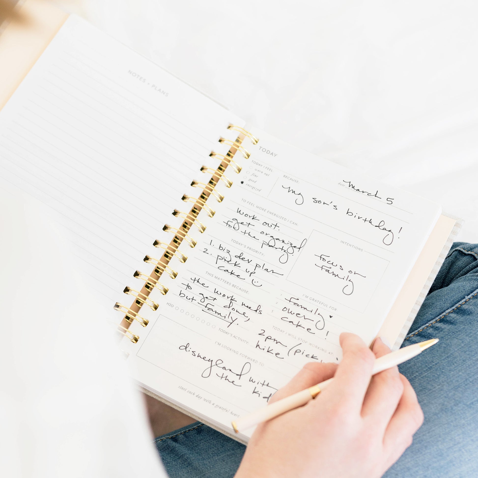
Operator: What's the camera's distance to the gold spiral binding near (x=181, y=233)? Answer in a sentence.
Robot: The camera is separated from the gold spiral binding near (x=181, y=233) by 461 mm.
Operator: How far is the gold spiral binding near (x=181, y=233) located from the white pen near (x=320, y=387)? Answer in a sentence.
Robot: Measured point to point, the gold spiral binding near (x=181, y=233) and the white pen near (x=320, y=387) are 146 mm apart.
Operator: What's the range from the camera to the white pen near (x=320, y=387)? Answer in a sentence.
Robot: From where the picture was taken, the white pen near (x=320, y=387) is about 393 mm away.
Operator: How far does the camera sit from the spot at (x=133, y=316)? Tell me briefly.
Robot: The depth of the spot at (x=133, y=316) is 449 mm.
Operator: how far between the spot at (x=177, y=354) and the spot at (x=160, y=292)
Answer in a sentence.
Robot: The direct distance between the spot at (x=177, y=354) and the spot at (x=160, y=292) works out to 45 mm.
Operator: How far is the spot at (x=160, y=292) from me, looking through this camera? Answer in a sentence.
Robot: Looking through the camera, the spot at (x=160, y=292) is about 456 mm away.
Operator: Give an estimate of the distance between the spot at (x=133, y=316) and the spot at (x=113, y=265). Answer in a sentence.
Robot: The 3D distance between the spot at (x=133, y=316) and the spot at (x=113, y=265) comes to 37 mm.
